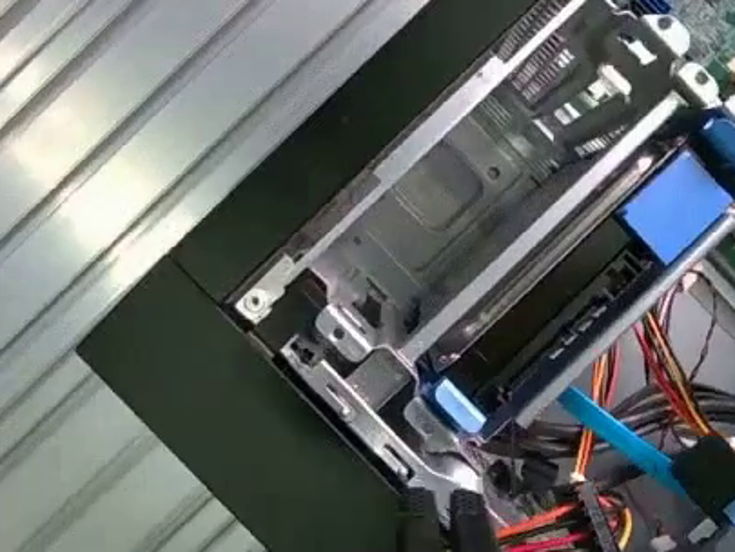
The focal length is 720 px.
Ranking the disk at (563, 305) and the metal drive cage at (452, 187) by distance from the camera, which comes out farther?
the metal drive cage
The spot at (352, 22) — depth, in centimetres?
35.2 centimetres
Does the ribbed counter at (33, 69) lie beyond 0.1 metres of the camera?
yes
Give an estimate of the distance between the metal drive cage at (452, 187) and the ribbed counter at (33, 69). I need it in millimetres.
217 millimetres
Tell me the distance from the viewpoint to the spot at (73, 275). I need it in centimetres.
36.8 centimetres
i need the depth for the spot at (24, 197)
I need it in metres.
0.365 metres
